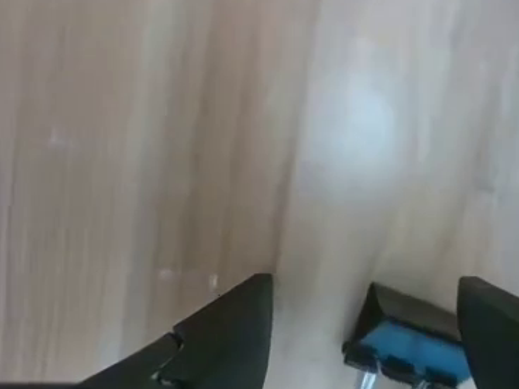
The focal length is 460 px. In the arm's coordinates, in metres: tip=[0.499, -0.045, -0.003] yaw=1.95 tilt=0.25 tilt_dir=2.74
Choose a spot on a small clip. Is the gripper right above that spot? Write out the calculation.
Small clip: at (408, 357)
Spot straight below the gripper: (366, 292)
Gap right in the picture ≈ 0.008 m
Gap up in the picture ≈ -0.014 m
Picture right, in the arm's axes = (cos(yaw), sin(yaw)) = (cos(1.95), sin(1.95)) = (-0.370, 0.929)
Picture up, in the arm's axes = (-sin(yaw), cos(yaw)) = (-0.929, -0.370)
Move = gap right × picture right + gap up × picture up = 0.008 × (-0.370, 0.929) + (-0.014) × (-0.929, -0.370) = (0.010, 0.013) m
Goal = tip + move = (0.499, -0.045) + (0.010, 0.013) = (0.509, -0.032) m
Distance to move = √(0.010² + 0.013²) = 0.016 m
Lined up (within 0.02 m)? 0.016 < 0.02, so yes
